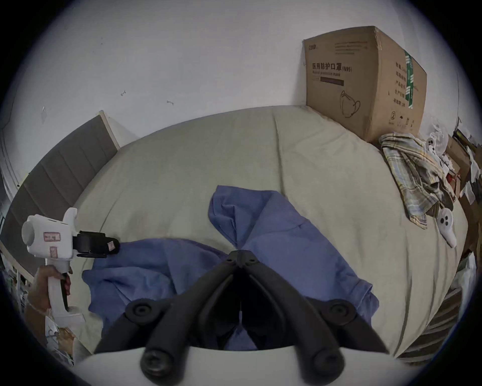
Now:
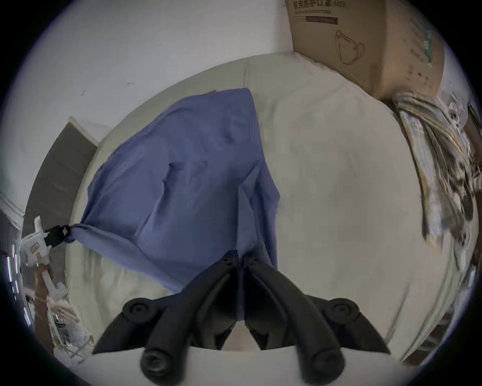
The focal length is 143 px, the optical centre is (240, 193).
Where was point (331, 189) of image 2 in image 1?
[339, 187]
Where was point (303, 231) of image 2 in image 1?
[328, 205]
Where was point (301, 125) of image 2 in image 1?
[317, 157]
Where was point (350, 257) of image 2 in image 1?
[358, 220]
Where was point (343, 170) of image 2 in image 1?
[344, 180]
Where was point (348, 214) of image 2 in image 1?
[351, 199]
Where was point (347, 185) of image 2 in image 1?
[348, 186]
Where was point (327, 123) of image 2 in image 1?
[333, 157]
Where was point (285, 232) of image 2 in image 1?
[319, 205]
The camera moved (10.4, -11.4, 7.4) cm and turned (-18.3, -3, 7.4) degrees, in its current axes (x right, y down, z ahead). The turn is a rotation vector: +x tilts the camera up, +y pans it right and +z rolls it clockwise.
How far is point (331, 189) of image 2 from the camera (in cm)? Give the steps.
In image 1: (339, 187)
Lens distortion: too large to triangulate
Depth ≈ 15.4 cm
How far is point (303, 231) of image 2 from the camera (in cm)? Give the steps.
In image 1: (328, 205)
Lens distortion: too large to triangulate
Depth ≈ 14.4 cm
